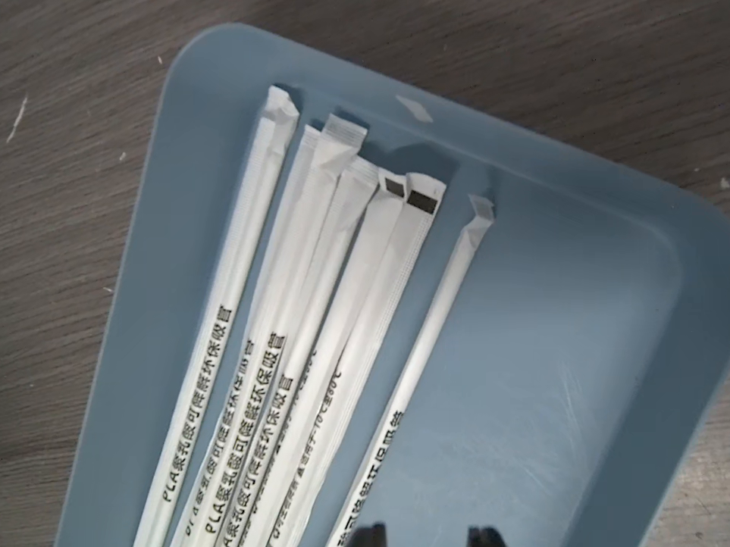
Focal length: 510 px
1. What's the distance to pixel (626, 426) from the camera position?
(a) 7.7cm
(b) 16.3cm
b
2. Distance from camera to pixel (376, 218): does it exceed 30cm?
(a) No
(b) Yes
a
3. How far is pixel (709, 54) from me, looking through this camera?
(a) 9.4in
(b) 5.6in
b
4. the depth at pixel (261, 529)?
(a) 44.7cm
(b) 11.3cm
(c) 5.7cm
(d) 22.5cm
d
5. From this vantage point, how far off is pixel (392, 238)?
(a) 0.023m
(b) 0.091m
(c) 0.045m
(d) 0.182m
d
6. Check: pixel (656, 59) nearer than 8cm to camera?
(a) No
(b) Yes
a
